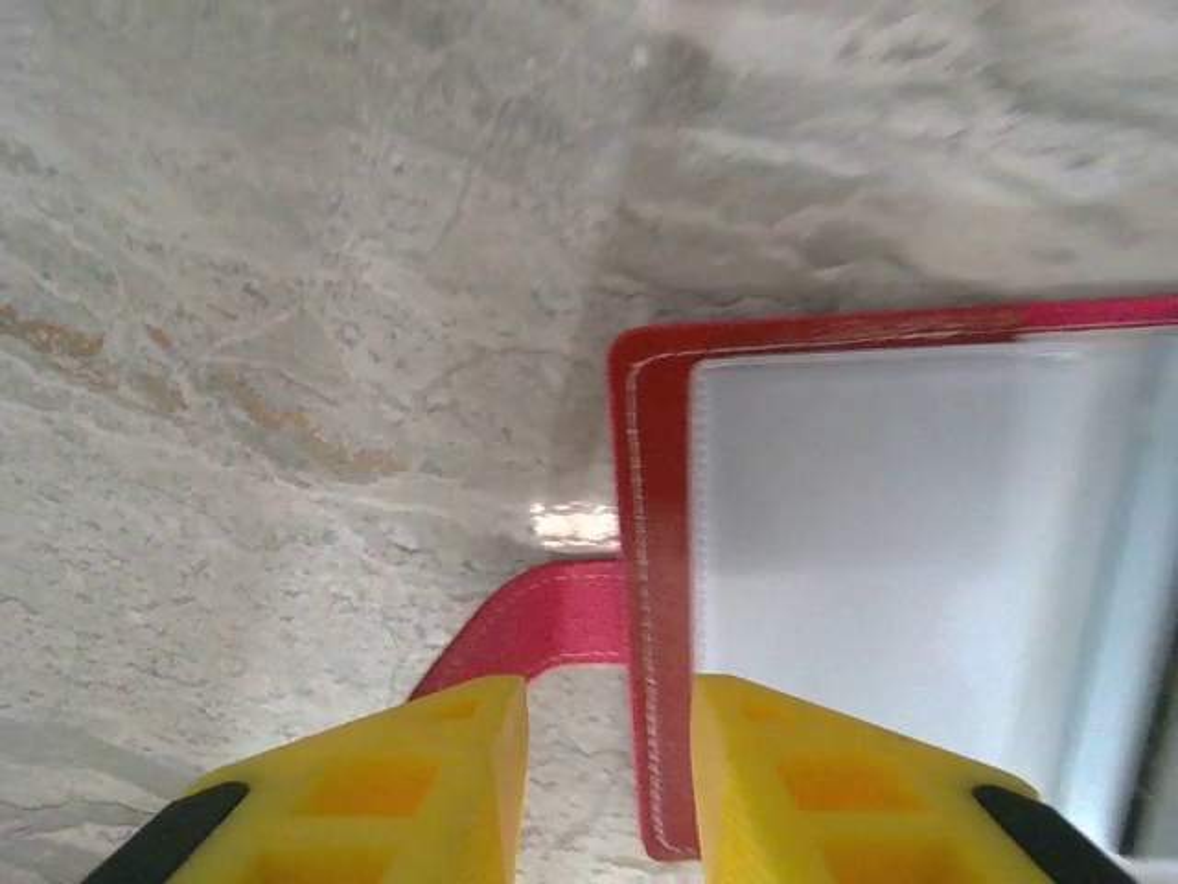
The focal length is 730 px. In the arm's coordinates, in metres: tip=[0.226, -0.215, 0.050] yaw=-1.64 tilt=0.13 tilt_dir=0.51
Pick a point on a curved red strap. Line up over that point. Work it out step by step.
Curved red strap: at (532, 627)
Going straight down, the gripper lands at: (620, 600)
Error right in the picture: about -0.015 m
Error up in the picture: about -0.008 m
Picture right, in the arm's axes = (cos(yaw), sin(yaw)) = (cos(-1.64), sin(-1.64)) = (-0.069, -0.998)
Picture up, in the arm's axes = (-sin(yaw), cos(yaw)) = (0.998, -0.069)
Move = error right * picture right + error up * picture up = -0.015 * (-0.069, -0.998) + (-0.008) * (0.998, -0.069) = (-0.007, 0.016) m
Goal = tip + move = (0.226, -0.215) + (-0.007, 0.016) = (0.219, -0.199) m
Length of the move = sqrt((-0.007)^2 + 0.016^2) = 0.017 m
Already lined up (within 0.02 m)? 0.017 < 0.02, so yes
